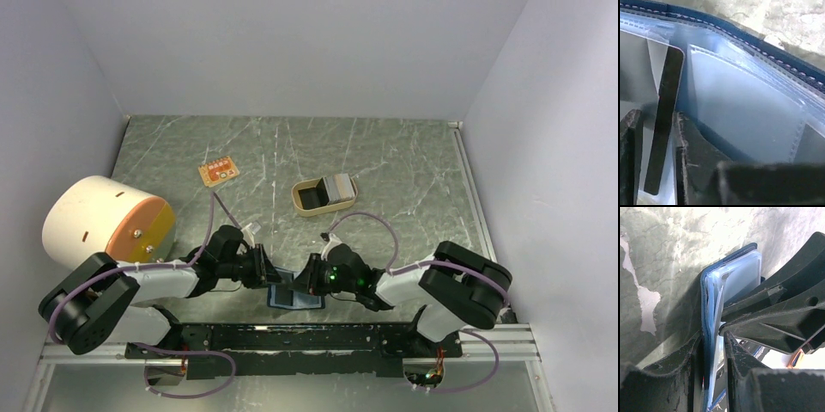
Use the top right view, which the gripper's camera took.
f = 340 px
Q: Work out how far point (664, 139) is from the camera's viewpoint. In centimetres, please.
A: 14.4
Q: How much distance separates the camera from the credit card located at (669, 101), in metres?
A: 0.135
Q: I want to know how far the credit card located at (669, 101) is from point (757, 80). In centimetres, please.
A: 4.0
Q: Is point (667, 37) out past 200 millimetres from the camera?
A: no
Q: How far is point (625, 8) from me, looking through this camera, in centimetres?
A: 12.6
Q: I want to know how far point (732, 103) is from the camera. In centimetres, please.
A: 12.1
